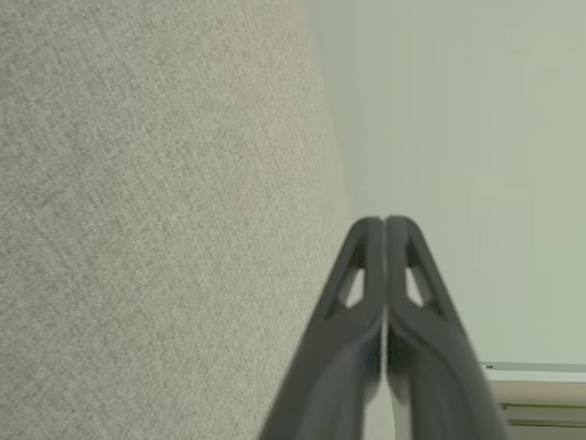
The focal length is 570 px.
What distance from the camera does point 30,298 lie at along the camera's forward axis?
0.17 meters

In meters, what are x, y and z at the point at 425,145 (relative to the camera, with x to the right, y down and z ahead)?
(0.192, -0.107, 0.785)

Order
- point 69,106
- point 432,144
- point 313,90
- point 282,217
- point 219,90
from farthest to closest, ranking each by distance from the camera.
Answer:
point 432,144 > point 313,90 > point 282,217 > point 219,90 > point 69,106

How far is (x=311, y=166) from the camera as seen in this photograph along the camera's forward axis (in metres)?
0.36

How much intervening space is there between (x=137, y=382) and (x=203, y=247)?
0.06 metres

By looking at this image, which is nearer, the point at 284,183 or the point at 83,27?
the point at 83,27

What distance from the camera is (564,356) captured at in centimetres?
94.5

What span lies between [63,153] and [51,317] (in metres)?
0.05

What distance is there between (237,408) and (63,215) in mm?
137

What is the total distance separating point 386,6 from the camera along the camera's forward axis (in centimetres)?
68.9

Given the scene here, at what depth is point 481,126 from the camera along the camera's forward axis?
747 millimetres

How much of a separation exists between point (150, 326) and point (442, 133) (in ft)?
2.09

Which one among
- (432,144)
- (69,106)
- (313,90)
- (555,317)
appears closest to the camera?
(69,106)

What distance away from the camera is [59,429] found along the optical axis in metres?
0.18

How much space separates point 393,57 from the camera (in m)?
0.72

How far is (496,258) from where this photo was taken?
867 mm

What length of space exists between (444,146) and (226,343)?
1.960 ft

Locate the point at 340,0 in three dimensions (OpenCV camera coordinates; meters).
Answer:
(0.062, -0.279, 0.701)

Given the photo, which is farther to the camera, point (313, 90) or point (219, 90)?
point (313, 90)

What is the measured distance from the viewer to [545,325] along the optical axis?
919 millimetres

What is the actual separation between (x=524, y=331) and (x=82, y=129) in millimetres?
921

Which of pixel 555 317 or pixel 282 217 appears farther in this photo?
pixel 555 317

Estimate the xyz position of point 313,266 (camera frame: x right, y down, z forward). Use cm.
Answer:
(1.5, 2.9, 35.8)
